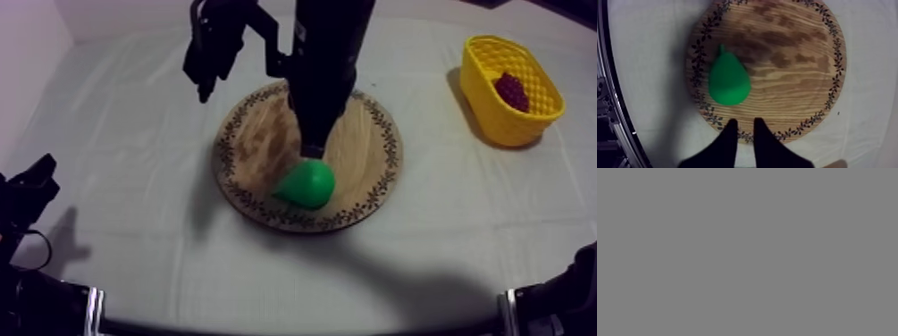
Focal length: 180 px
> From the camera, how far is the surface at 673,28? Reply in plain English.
That's 24.4 centimeters.
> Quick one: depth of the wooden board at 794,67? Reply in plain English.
Close to 30.5 centimeters.
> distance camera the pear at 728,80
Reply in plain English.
I'd say 23.7 centimeters.
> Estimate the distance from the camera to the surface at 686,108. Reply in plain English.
Around 28.4 centimeters.
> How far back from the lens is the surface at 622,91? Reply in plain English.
Estimated at 25.0 centimeters.
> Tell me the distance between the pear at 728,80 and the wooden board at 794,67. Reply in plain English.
Somewhere around 13.0 centimeters.
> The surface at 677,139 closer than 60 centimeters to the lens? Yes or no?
Yes
